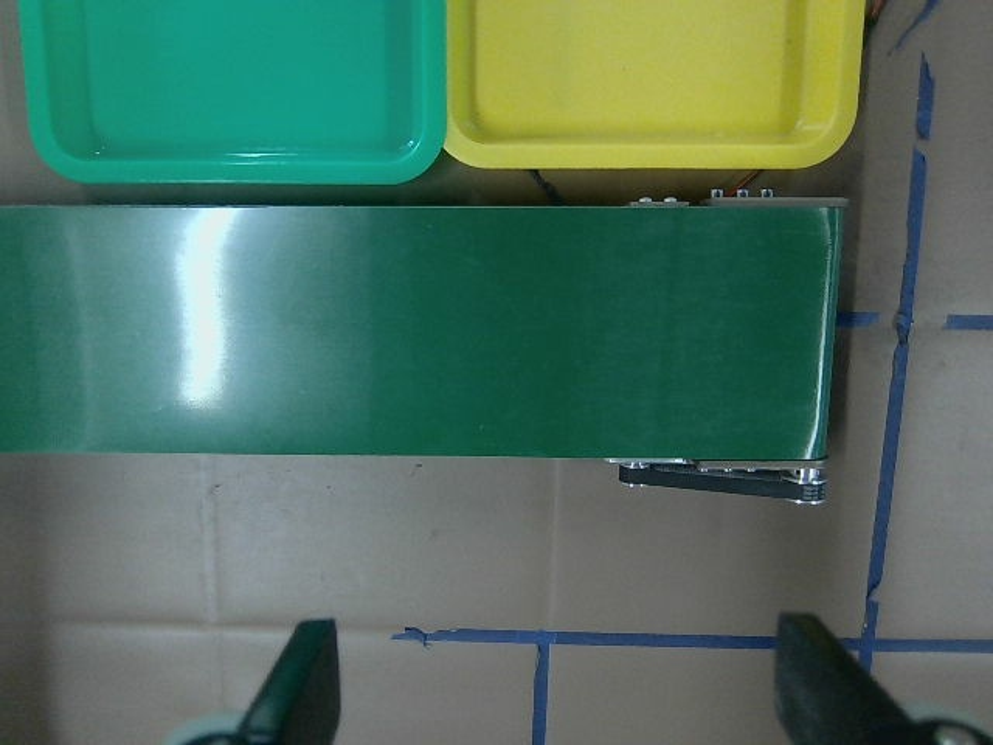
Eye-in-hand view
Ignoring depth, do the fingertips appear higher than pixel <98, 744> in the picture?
yes
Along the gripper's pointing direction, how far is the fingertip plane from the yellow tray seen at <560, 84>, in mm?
approximately 325 mm
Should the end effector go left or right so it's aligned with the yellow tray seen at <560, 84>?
right
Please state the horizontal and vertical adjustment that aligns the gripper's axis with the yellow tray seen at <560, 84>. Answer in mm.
26 mm to the right; 216 mm up
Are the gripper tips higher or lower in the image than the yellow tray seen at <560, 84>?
lower
